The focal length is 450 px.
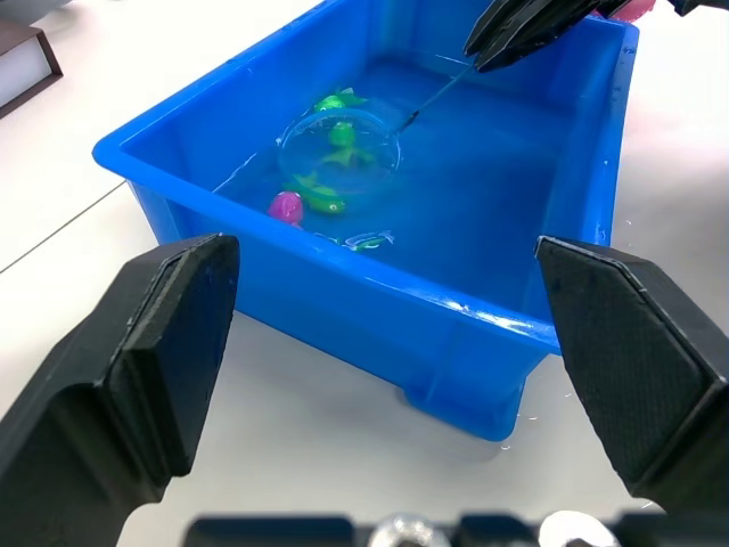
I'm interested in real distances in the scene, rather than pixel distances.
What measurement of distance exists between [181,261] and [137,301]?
0.011 m

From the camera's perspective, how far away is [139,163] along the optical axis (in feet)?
0.575

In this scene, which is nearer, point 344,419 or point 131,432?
point 131,432

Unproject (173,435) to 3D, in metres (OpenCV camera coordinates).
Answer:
(-0.027, 0.023, 0.064)

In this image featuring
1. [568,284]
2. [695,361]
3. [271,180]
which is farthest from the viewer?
[271,180]

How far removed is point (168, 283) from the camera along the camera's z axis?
2.61 inches

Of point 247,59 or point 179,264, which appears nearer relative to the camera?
point 179,264

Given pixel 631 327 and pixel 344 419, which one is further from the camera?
pixel 344 419

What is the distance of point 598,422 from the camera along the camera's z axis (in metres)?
0.075

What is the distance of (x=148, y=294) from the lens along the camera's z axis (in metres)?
0.064

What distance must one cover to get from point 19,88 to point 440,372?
1.299ft

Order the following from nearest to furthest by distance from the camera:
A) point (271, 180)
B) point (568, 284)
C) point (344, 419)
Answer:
point (568, 284), point (344, 419), point (271, 180)

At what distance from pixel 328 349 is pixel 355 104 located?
0.197 metres

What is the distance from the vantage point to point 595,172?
0.209m

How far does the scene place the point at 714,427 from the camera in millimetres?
55

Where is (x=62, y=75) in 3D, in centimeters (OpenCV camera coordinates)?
(-25.4, -16.8, 37.4)

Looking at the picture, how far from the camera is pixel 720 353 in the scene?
56 mm

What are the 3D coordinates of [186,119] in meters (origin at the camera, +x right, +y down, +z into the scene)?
(-0.083, -0.073, 0.210)

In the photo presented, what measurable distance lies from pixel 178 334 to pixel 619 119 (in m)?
0.256

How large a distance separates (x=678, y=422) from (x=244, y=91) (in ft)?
0.789

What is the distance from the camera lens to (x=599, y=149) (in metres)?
0.221

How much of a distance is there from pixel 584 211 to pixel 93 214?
26.8 centimetres

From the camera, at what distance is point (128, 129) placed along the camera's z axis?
18.9cm
